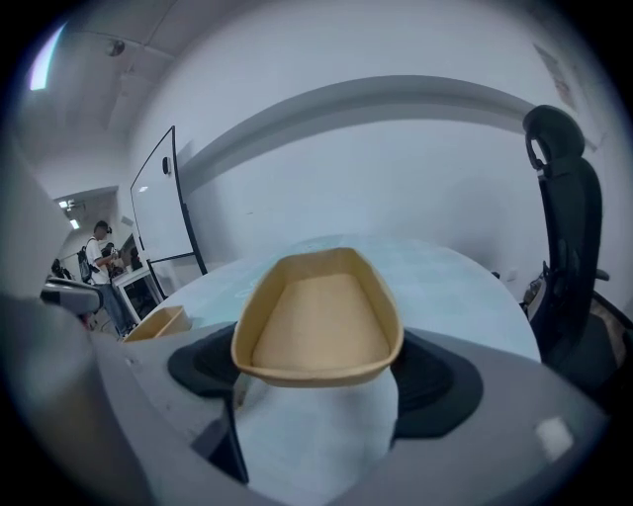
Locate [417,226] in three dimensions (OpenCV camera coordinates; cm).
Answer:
(54.5, -13.9, 71.8)

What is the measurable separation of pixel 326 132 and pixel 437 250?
2.543 feet

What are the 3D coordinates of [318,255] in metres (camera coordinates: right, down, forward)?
(0.002, 0.003, 0.158)

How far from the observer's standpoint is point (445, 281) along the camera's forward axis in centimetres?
24.9

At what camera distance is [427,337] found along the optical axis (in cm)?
5.6

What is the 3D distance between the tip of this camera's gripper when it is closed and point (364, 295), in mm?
53

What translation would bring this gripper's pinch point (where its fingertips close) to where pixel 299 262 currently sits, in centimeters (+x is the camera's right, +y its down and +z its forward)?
(-1.2, -4.3, 5.0)

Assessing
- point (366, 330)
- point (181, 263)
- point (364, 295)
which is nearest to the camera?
point (366, 330)

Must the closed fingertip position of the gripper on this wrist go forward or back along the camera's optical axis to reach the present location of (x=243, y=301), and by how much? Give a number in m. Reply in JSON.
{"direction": "forward", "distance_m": 0.233}

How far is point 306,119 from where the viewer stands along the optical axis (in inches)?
26.73

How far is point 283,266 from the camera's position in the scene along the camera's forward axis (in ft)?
0.495

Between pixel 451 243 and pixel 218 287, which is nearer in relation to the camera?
pixel 218 287

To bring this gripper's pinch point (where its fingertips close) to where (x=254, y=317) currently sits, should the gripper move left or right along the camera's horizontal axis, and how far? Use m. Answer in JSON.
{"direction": "left", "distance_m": 0.037}

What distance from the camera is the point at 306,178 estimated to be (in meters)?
0.795

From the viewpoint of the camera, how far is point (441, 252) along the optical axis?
36.6cm

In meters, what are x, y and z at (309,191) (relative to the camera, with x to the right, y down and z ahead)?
(-0.047, -0.349, 0.816)

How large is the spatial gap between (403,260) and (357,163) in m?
0.584

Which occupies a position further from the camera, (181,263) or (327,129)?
(181,263)

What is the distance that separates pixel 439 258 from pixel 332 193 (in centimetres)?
61.4

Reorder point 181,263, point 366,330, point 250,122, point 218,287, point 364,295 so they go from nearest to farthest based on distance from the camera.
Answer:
point 366,330 → point 364,295 → point 218,287 → point 250,122 → point 181,263

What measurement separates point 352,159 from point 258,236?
76.6 centimetres

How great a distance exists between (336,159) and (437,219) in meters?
0.635

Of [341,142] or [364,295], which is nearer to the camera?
[364,295]

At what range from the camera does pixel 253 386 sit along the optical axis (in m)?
0.137

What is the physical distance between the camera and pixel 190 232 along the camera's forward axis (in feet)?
2.612

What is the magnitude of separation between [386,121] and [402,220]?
21.31 inches

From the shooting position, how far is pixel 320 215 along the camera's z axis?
84.6 centimetres
